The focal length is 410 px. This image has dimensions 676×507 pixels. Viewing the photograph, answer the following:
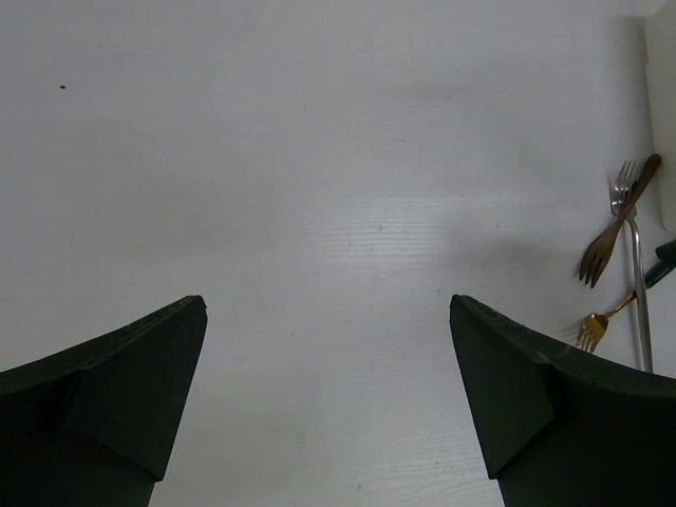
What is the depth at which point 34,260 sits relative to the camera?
13.27 inches

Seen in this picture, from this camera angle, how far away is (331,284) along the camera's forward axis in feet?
1.21

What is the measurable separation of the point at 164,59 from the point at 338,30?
167mm

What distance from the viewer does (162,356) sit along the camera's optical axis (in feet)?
0.38

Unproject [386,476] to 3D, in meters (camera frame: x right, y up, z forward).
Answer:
(0.039, -0.187, 0.354)

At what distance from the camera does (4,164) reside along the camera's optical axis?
0.34 metres

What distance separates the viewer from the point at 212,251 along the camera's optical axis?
358mm

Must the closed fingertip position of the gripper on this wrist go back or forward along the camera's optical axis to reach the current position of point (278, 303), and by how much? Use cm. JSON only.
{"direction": "forward", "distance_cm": 21.1}

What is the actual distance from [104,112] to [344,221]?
0.764 feet

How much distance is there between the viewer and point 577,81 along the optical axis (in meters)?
0.43

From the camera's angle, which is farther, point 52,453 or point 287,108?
point 287,108

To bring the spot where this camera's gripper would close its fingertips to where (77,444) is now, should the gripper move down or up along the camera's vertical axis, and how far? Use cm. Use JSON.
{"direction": "down", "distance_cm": 2.0}

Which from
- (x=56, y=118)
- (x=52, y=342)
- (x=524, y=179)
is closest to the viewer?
(x=52, y=342)

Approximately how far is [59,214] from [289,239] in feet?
0.64

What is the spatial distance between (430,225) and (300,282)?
0.13m

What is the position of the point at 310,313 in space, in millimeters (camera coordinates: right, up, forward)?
(-27, -47, 363)

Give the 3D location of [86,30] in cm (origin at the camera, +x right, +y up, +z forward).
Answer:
(-22.9, 20.6, 36.7)

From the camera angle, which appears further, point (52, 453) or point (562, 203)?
point (562, 203)

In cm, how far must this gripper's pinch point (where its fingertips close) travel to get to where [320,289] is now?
21.8

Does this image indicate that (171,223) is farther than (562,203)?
No

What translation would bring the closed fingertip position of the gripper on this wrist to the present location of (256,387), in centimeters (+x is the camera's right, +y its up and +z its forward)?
(-6.6, -9.2, 19.9)

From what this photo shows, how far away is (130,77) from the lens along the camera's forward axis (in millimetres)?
367

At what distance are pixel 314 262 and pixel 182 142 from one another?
0.16 metres

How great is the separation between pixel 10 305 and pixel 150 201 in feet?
0.45

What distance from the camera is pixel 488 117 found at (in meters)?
0.41

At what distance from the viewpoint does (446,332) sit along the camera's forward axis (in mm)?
378

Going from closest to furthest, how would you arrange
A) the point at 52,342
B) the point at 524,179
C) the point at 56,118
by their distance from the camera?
the point at 52,342, the point at 56,118, the point at 524,179
